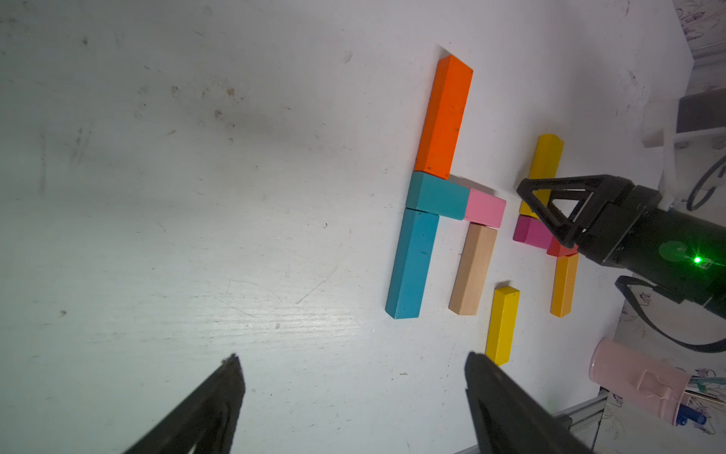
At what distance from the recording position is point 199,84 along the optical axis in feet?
0.458

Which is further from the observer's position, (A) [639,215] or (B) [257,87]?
(A) [639,215]

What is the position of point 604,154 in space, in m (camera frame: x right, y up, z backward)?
(0.374, 0.099, -0.386)

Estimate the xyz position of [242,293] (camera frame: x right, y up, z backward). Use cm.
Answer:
(-7.7, -4.4, -16.9)

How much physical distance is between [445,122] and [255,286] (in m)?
0.188

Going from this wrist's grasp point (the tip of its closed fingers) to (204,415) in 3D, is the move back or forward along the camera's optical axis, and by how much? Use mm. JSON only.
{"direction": "back", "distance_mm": 25}

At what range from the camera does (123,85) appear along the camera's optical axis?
0.126 m

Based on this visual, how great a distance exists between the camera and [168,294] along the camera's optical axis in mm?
149

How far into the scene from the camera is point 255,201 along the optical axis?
0.535ft

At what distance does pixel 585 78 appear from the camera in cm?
32.5

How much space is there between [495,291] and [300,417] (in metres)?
0.244

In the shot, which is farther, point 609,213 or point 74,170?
point 609,213

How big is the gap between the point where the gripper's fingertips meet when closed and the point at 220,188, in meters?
0.123

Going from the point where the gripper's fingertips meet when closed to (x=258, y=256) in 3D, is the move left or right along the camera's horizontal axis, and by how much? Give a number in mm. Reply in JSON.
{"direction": "left", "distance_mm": 67}

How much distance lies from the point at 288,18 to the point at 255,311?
177 millimetres

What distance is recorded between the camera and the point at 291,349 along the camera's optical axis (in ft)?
0.629

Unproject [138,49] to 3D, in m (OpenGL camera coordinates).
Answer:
(-0.110, 0.081, -0.126)

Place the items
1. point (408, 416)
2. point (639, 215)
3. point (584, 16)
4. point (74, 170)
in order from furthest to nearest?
point (584, 16), point (408, 416), point (639, 215), point (74, 170)

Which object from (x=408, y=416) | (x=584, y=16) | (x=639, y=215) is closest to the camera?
(x=639, y=215)

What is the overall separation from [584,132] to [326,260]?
39.4 cm

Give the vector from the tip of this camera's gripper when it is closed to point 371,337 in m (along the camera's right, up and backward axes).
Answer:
(0.011, -0.045, -0.132)

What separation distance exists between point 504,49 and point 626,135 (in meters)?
0.342

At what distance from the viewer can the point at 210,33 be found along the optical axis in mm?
138

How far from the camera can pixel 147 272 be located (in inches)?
5.63

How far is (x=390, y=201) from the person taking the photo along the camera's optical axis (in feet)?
0.694

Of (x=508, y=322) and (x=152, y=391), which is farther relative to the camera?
(x=508, y=322)

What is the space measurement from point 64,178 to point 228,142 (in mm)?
74
